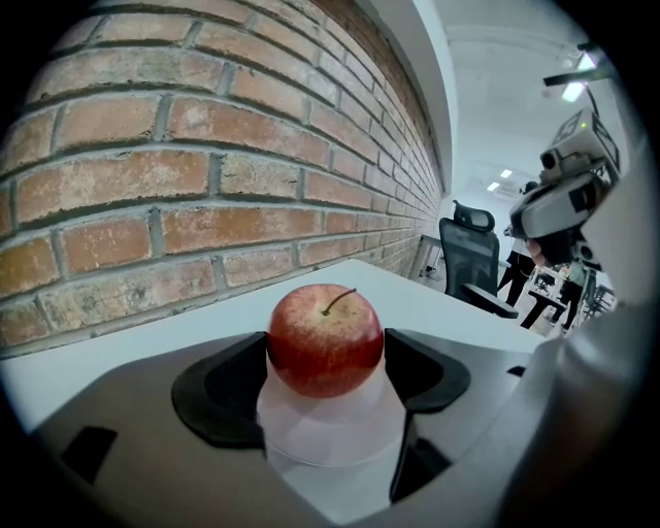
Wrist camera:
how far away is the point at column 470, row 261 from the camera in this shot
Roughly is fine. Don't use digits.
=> Sixty-nine centimetres.
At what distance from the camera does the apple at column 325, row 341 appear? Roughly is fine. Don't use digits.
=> Seven centimetres.
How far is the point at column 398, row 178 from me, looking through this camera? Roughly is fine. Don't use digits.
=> Fifty centimetres.
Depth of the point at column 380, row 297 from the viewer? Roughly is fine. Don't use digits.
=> Twenty-five centimetres.
